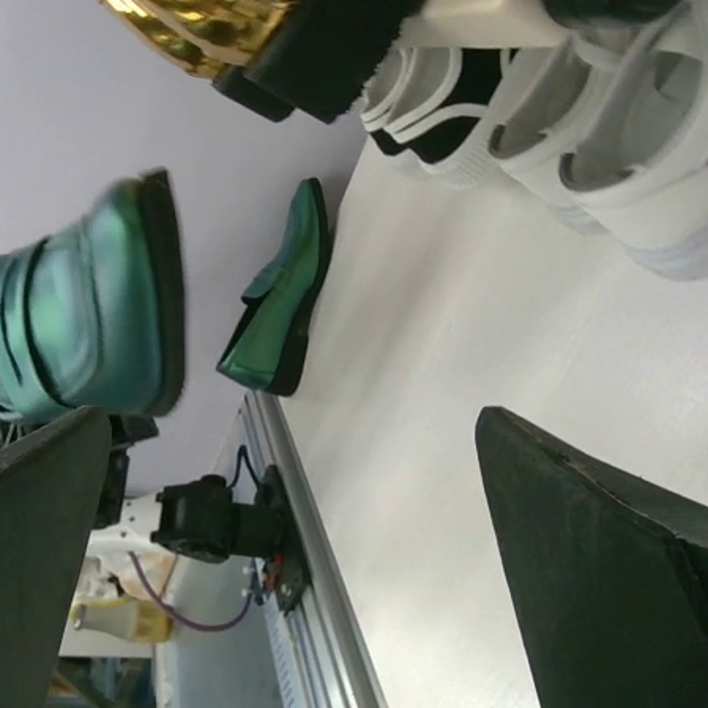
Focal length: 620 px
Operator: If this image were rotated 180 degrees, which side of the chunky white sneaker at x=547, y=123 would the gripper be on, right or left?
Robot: right
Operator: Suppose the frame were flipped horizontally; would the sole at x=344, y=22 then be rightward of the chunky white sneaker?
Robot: yes
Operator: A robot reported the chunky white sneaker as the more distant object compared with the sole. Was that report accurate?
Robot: yes
